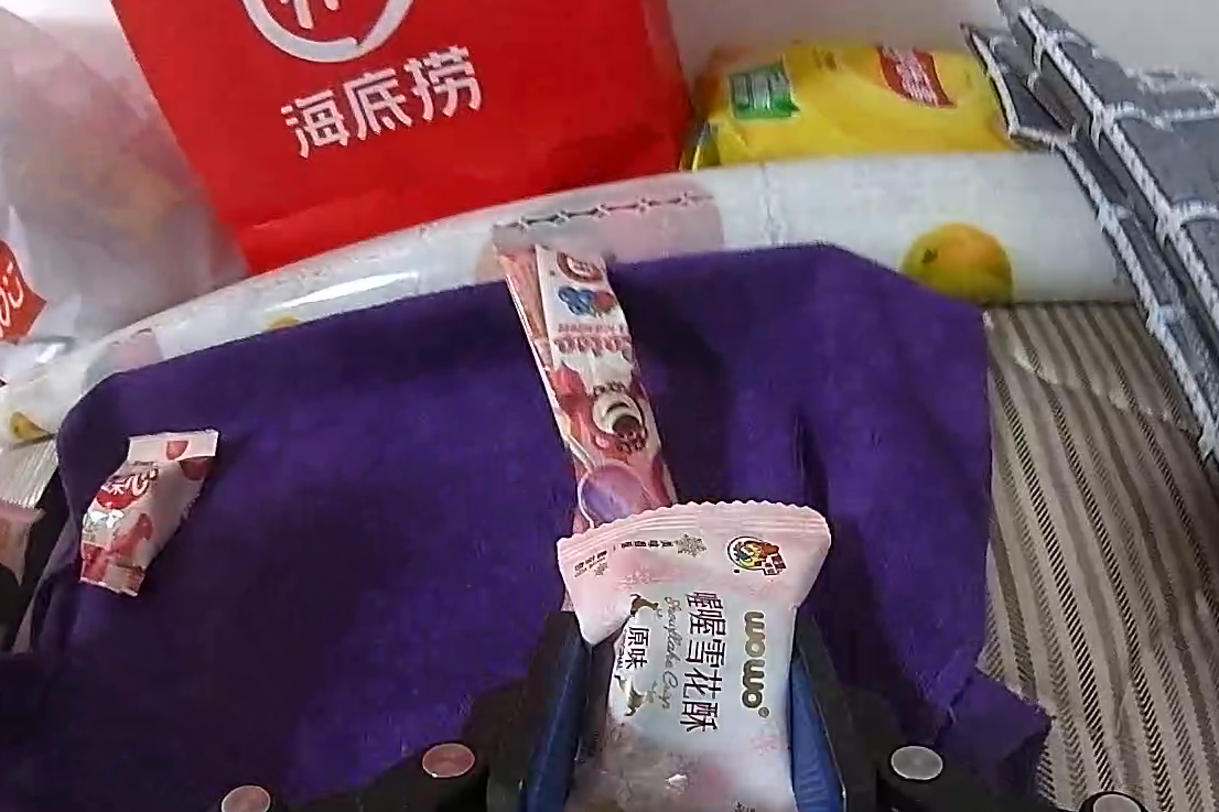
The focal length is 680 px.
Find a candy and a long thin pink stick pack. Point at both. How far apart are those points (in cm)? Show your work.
Candy: at (135, 506), depth ≈ 19.3 cm
Long thin pink stick pack: at (585, 383), depth ≈ 16.8 cm
Gap across the image ≈ 18.4 cm
Depth gap = 19.3 - 16.8 = 2.5 cm
Total distance = sqrt(gap across the image^2 + depth gap^2) = sqrt(18.4^2 + 2.5^2) = 18.6 cm
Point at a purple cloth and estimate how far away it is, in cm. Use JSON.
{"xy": [362, 548], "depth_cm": 18.9}
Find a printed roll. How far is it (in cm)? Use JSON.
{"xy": [835, 228], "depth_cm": 20.1}
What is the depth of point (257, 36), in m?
0.19
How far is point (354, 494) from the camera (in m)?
0.20
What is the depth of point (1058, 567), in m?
0.16
